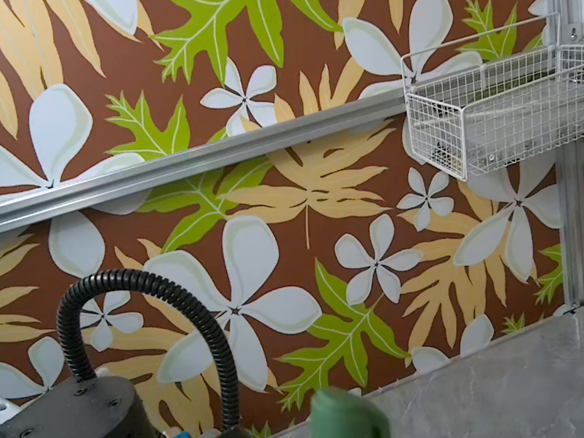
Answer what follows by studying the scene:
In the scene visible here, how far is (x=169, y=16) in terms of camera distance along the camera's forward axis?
573mm

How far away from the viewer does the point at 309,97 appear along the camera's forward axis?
616 mm

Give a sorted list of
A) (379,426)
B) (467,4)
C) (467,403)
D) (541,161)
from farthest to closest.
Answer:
(541,161) > (467,4) > (467,403) > (379,426)

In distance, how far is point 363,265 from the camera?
0.68 metres

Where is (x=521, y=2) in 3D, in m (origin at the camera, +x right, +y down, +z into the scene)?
(0.349, -0.304, 0.637)

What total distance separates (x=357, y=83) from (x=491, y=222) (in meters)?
0.32

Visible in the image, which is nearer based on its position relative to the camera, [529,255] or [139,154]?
[139,154]

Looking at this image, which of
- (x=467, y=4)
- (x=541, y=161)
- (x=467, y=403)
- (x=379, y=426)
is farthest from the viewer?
(x=541, y=161)

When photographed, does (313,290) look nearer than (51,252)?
No

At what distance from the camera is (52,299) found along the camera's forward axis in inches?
24.20

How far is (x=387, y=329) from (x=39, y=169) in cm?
54.1

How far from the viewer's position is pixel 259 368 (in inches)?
26.92

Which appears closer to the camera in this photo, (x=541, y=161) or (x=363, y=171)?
(x=363, y=171)

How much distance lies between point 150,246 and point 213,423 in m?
0.29

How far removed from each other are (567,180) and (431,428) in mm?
456

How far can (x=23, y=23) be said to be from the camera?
0.55m

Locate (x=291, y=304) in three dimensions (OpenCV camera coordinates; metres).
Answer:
(0.003, 0.128, 0.672)

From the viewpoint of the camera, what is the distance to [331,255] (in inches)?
26.27

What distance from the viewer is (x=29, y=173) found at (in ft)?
1.91

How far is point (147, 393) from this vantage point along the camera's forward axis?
662 mm

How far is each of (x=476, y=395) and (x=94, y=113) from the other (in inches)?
24.58

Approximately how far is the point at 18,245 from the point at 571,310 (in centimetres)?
86.0

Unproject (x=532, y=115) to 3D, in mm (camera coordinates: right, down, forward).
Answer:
(296, -118, 504)
